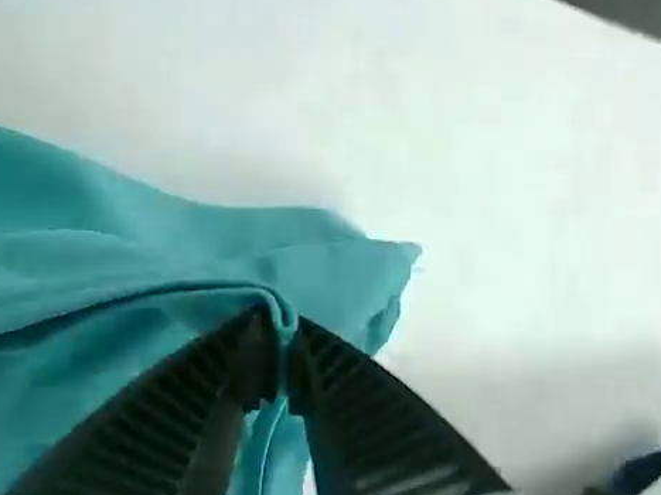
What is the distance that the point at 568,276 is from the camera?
11.74 inches

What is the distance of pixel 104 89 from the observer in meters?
0.274

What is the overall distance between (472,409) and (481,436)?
0.46 inches

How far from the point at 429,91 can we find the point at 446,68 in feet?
0.050

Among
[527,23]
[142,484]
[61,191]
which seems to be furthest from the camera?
[527,23]

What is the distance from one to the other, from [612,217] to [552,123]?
0.173ft

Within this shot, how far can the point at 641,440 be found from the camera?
290mm

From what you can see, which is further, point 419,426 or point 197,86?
point 197,86

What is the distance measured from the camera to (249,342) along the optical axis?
12.2cm

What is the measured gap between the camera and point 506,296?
11.44 inches

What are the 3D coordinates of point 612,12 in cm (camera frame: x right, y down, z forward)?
(59.4, -49.8, 136.9)

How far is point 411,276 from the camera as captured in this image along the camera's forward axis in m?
0.283

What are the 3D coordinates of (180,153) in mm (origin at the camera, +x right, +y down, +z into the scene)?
(-65, -41, 275)

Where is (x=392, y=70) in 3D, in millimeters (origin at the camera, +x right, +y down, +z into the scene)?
(29, -84, 302)

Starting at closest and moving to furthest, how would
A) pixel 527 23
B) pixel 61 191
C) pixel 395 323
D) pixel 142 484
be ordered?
pixel 142 484 → pixel 61 191 → pixel 395 323 → pixel 527 23

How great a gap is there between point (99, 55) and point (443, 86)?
6.21 inches

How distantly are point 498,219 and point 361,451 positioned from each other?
0.221m

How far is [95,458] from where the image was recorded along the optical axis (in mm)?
89

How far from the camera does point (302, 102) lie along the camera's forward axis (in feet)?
0.952

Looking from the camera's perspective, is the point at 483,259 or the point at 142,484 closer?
the point at 142,484

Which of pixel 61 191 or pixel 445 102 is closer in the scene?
pixel 61 191

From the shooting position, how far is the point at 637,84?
32.6 cm

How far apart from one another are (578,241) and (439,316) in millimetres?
78
